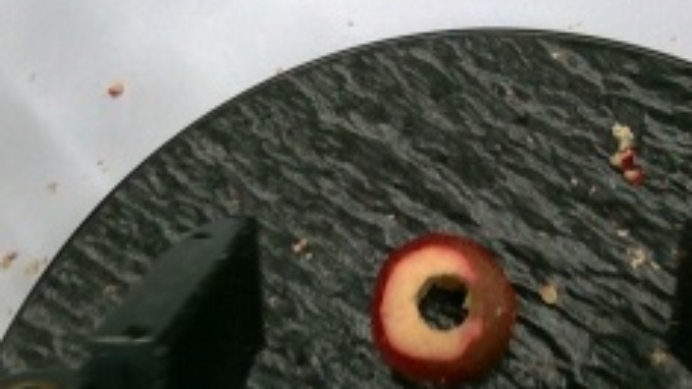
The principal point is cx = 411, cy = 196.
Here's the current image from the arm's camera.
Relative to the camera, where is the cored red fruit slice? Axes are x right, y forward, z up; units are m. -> (0.013, 0.119, -0.025)
